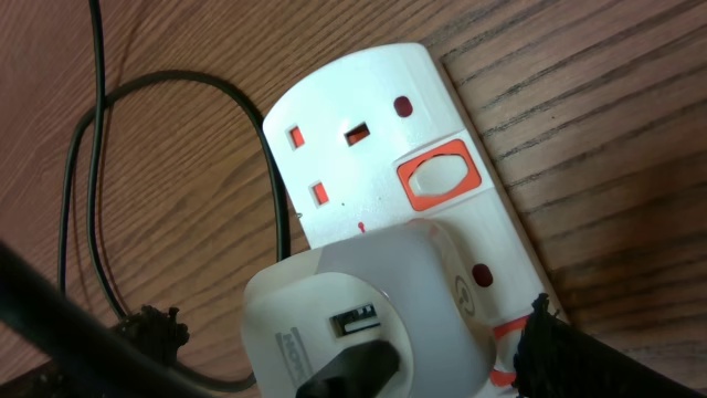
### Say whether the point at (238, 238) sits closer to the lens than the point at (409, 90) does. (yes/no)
no

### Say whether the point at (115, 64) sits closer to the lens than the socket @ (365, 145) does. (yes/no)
no

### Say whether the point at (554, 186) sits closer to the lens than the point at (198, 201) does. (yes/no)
yes

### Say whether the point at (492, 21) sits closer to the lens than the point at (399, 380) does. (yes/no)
no

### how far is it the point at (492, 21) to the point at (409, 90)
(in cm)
Around 3.9 cm, point to point.

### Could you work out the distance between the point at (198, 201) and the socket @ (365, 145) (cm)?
The distance is about 12.1 cm.

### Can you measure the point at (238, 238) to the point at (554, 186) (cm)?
Roughly 14.3 cm.

